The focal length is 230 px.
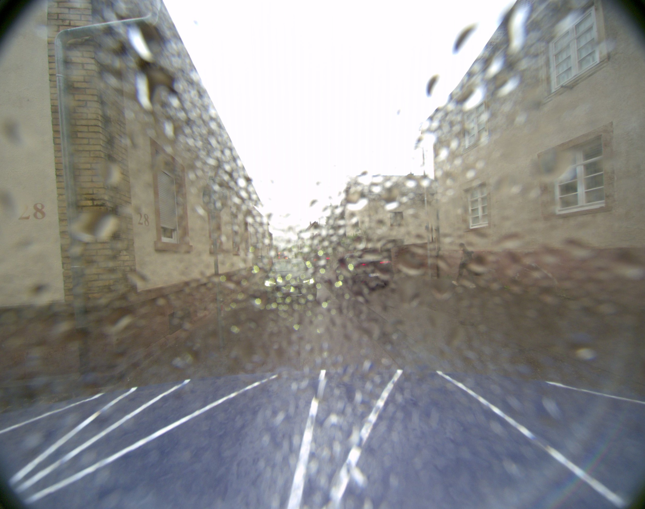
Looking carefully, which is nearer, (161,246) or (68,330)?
(68,330)

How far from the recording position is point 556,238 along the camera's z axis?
5531 mm

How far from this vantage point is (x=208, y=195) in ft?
11.9

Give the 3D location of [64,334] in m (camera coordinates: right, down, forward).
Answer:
(-3.05, 0.91, 2.67)

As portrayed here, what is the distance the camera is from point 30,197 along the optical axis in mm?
2808

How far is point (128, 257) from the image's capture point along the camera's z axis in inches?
136

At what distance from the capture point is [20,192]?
2781 millimetres

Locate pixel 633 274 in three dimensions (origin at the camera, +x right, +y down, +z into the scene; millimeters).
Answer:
(5825, 333, 4254)

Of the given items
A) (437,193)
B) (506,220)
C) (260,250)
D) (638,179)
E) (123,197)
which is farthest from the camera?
(260,250)

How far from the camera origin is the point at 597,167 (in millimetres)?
4865

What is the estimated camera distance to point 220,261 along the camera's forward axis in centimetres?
798

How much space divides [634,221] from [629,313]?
1763 mm

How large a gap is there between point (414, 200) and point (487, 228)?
14.5 metres

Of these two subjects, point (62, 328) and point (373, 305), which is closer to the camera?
point (62, 328)

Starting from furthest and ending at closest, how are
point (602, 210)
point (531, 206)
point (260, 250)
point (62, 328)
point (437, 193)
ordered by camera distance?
point (260, 250) > point (437, 193) > point (531, 206) > point (602, 210) > point (62, 328)

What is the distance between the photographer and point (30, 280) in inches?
110

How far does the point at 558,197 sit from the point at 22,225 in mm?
9980

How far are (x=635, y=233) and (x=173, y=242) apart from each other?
9.25 meters

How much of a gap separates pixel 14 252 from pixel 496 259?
33.7 ft

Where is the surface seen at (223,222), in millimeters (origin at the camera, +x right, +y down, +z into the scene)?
(-3811, -1309, 8583)

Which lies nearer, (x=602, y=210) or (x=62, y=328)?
(x=62, y=328)

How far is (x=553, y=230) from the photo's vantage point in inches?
220

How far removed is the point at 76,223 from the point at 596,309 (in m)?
9.26
